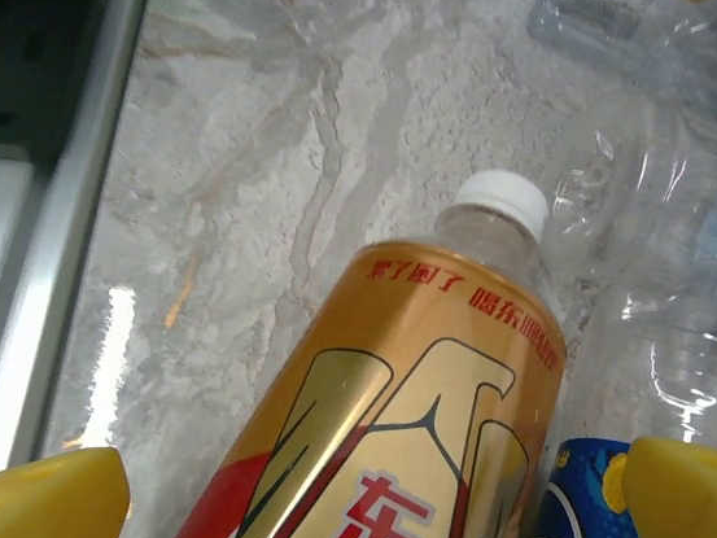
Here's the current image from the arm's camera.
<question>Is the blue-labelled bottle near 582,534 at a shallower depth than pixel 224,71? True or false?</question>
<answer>true</answer>
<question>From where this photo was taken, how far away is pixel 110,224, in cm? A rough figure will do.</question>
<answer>approx. 17 cm</answer>
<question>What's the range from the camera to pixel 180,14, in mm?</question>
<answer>approx. 219 mm</answer>
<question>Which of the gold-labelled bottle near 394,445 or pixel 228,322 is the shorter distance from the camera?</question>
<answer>the gold-labelled bottle near 394,445</answer>
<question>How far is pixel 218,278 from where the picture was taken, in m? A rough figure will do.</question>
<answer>approx. 0.17 m</answer>
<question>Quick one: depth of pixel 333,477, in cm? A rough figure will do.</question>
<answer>approx. 9 cm</answer>
